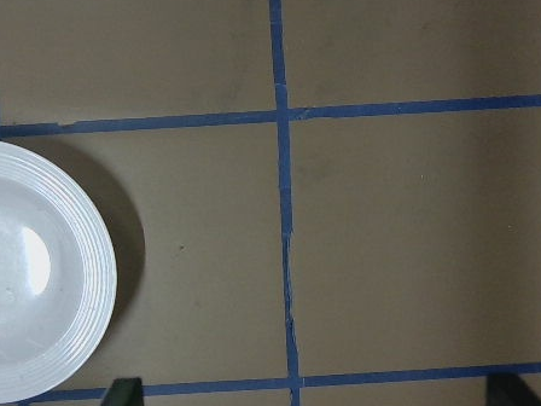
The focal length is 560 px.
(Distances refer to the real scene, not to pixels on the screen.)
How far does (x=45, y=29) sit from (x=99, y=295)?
22.7 centimetres

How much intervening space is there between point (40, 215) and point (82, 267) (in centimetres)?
5.8

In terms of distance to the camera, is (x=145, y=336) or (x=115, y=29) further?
(x=145, y=336)

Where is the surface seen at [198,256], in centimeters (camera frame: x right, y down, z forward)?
(-6.4, 4.8, 49.9)

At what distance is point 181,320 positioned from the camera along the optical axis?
50.7 cm

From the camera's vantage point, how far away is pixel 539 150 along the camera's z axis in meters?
0.490

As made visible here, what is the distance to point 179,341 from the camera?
51.0cm

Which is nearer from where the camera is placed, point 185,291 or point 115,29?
point 115,29

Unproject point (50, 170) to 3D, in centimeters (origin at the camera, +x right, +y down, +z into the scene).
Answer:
(-17.7, -2.6, 45.0)

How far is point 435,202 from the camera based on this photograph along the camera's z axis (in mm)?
495

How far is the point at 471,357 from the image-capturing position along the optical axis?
0.518 m

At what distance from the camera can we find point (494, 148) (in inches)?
19.25

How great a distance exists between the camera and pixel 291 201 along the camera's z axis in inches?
19.40

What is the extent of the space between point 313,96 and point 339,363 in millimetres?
242

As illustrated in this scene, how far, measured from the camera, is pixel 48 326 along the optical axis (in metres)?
0.490

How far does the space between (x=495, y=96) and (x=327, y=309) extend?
23.8 cm

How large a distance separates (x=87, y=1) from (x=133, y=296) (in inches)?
10.09

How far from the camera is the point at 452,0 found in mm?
469

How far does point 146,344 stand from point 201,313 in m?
0.057

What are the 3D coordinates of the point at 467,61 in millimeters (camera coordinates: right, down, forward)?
(169, -121, 477)

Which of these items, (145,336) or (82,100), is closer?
(82,100)
